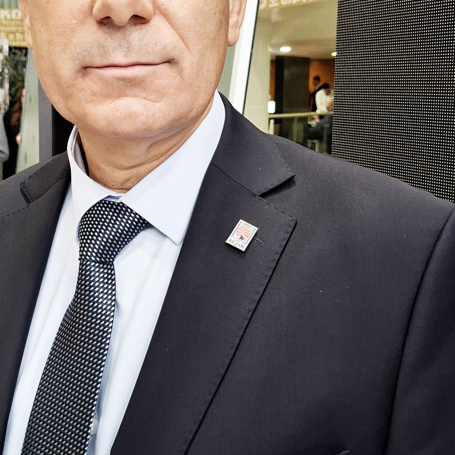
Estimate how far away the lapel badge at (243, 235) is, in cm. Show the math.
Endpoints: (249, 223), (234, 247)
True size ≈ 2.2 cm
Apparent size = sqrt((249 - 234)^2 + (247 - 223)^2) = 28 px
Focal length ≈ 670 px
Depth = focal length * true size / apparent size = 670 * 2.2 / 28 = 52.6 cm
